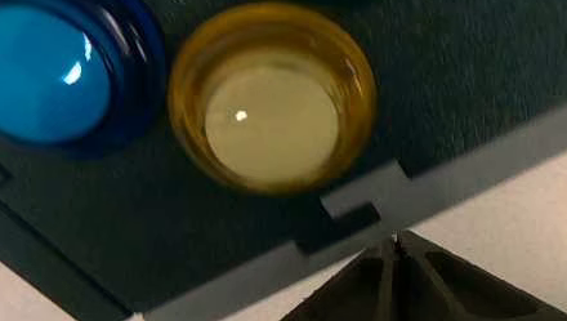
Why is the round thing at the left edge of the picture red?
It's blue, not red.
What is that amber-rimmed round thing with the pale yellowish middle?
It looks like a small, shiny, translucent cup or a round button, though it's hard to be sure which.
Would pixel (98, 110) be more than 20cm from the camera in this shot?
no
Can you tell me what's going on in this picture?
A close-up from above shows two shiny round objects on a dark surface with a grey strip along its edge, and a black gripper reaching in from the bottom over a pale background.
